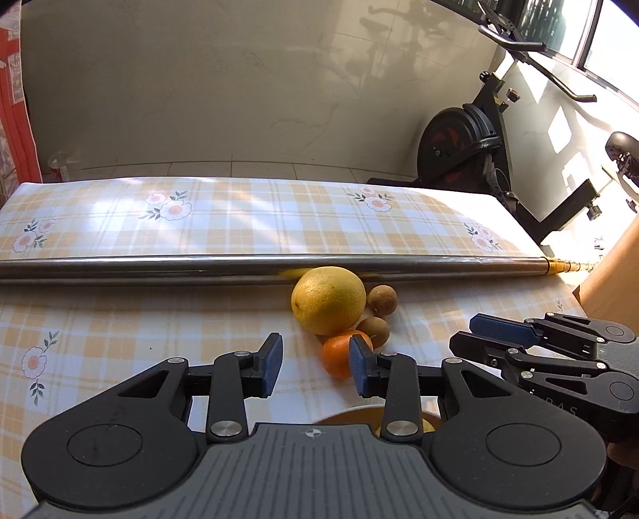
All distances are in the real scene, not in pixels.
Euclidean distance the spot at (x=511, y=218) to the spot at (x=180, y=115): 50.5 inches
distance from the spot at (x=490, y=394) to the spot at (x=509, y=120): 56.3 inches
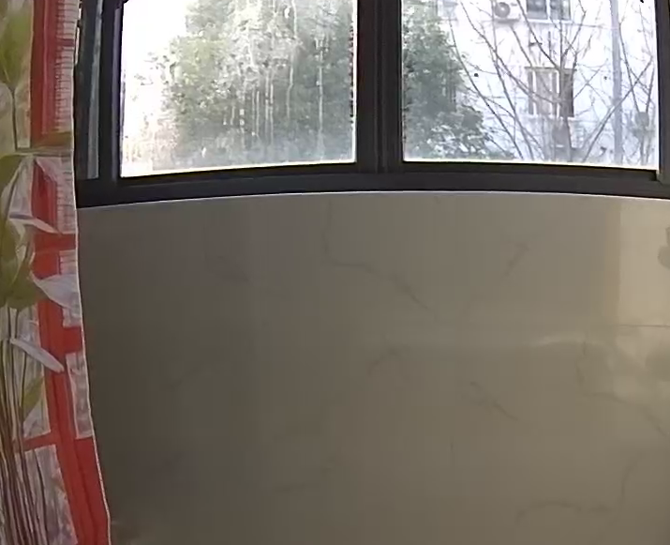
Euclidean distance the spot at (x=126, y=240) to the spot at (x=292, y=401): 23.6 inches
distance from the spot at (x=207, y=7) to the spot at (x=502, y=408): 52.6 inches
